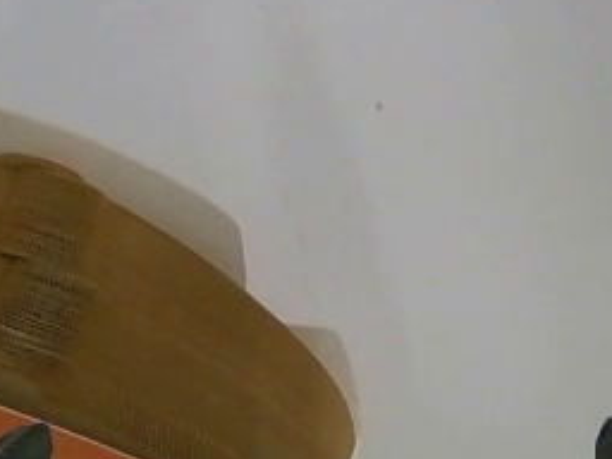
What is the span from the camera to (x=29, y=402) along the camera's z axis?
170mm

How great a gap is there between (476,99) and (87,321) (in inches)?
8.65

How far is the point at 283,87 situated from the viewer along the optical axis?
0.364 metres

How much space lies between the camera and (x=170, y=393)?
7.54 inches

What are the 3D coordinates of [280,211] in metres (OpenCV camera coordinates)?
(-0.009, -0.006, 0.330)

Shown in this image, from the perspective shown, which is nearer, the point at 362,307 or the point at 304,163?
the point at 362,307

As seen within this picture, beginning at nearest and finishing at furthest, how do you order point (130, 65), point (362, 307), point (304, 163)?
point (362, 307)
point (304, 163)
point (130, 65)

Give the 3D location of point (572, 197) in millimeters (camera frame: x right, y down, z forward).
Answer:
(96, -11, 336)

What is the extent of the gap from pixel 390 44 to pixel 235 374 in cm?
20.5

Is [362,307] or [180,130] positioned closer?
[362,307]

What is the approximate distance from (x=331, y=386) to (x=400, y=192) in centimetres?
10.7

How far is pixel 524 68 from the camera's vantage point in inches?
14.67

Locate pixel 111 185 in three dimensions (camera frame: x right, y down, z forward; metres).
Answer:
(-0.043, -0.009, 0.210)

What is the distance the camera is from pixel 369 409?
0.286m

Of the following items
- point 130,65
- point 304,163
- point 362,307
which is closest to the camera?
point 362,307

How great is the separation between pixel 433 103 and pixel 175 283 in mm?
182

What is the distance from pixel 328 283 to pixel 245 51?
0.364 ft

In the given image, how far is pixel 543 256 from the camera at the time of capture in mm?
320

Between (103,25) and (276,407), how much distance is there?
0.216 m

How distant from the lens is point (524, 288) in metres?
0.313

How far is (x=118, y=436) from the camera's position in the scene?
178 mm

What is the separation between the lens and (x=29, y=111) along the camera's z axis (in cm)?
35.4
